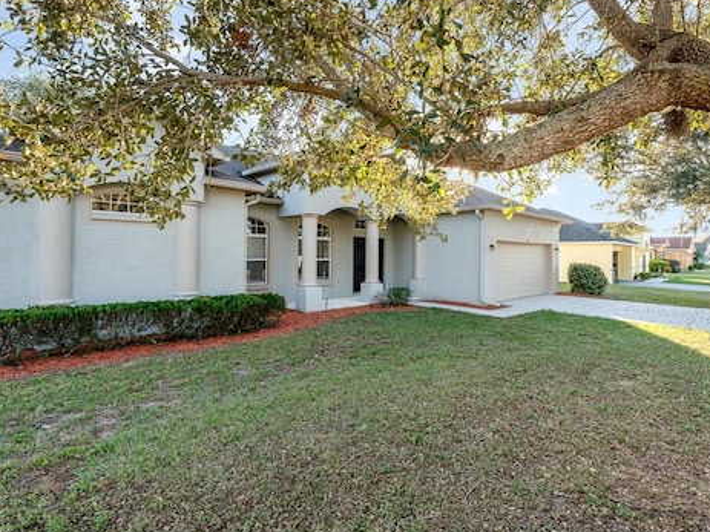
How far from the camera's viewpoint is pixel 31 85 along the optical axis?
12.7 meters

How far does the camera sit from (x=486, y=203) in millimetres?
14063

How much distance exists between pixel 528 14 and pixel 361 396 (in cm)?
515

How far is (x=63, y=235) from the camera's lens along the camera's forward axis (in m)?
9.28

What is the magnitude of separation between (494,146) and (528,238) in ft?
49.9

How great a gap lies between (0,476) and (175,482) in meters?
1.74

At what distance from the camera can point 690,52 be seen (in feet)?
9.32

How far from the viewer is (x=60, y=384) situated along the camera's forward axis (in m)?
6.83

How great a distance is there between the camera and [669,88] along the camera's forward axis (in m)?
2.43

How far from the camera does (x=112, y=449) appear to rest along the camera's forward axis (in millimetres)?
4551

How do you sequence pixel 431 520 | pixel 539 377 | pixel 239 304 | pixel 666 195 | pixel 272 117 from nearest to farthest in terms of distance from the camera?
pixel 431 520
pixel 272 117
pixel 539 377
pixel 239 304
pixel 666 195

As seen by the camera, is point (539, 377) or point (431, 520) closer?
point (431, 520)

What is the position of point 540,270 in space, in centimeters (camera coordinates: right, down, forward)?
(860, 19, 1789)

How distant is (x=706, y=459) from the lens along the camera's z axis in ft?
12.7

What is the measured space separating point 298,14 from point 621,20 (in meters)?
2.76

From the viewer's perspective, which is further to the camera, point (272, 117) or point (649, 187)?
point (649, 187)

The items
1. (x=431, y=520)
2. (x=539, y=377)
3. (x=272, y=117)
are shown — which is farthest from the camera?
(x=539, y=377)

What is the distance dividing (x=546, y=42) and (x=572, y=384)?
16.1 feet

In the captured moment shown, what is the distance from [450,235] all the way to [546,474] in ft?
40.6

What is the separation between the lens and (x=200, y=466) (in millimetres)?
4048

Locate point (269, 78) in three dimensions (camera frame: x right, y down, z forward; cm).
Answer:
(-61, -136, 296)

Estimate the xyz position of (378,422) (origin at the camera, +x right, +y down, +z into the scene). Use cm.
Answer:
(30, 185, 486)

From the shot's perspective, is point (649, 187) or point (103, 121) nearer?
point (103, 121)
